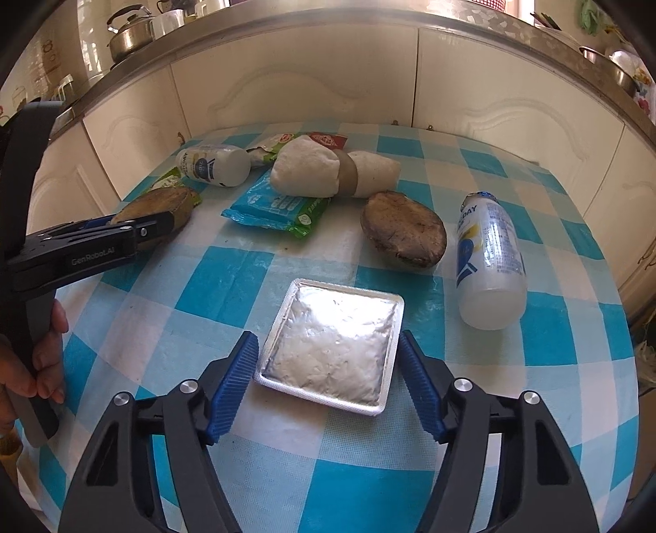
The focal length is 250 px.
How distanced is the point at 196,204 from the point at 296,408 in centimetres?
19.9

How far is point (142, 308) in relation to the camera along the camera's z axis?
143mm

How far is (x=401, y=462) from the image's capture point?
3.42 inches

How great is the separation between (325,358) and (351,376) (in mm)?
15

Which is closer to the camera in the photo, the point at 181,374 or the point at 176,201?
the point at 181,374

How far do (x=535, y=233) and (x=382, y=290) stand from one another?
0.17m

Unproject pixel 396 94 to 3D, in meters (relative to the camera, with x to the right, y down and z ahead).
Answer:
(0.093, -0.247, 0.279)

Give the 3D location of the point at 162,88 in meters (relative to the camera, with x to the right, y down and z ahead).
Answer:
(-0.311, -0.341, 0.298)

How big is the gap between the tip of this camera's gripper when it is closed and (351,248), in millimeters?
66

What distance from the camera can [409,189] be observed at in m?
0.21

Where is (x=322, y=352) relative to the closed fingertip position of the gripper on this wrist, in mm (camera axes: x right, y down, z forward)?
(-4, 1, -15)

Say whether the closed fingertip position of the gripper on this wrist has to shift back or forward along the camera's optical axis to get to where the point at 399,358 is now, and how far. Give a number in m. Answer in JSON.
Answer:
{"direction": "back", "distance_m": 0.020}

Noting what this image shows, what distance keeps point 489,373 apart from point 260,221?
0.18 meters

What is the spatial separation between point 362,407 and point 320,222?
13.1 cm

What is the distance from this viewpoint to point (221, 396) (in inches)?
2.83

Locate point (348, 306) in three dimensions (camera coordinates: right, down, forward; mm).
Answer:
(9, 18, 128)

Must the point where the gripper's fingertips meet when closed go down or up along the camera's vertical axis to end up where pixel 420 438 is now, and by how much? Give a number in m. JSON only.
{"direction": "down", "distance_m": 0.041}

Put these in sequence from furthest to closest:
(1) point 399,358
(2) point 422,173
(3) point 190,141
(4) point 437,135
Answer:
(3) point 190,141 > (4) point 437,135 > (2) point 422,173 > (1) point 399,358

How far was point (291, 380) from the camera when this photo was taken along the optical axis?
0.352 ft

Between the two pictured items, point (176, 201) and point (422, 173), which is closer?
point (176, 201)

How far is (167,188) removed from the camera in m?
0.19

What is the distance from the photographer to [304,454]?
0.303 feet

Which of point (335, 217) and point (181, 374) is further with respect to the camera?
point (335, 217)

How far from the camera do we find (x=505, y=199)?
0.674 feet

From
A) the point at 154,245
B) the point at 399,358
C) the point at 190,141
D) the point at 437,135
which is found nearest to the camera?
the point at 399,358

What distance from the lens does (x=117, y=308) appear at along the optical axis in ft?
0.47

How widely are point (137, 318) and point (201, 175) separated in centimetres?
14.4
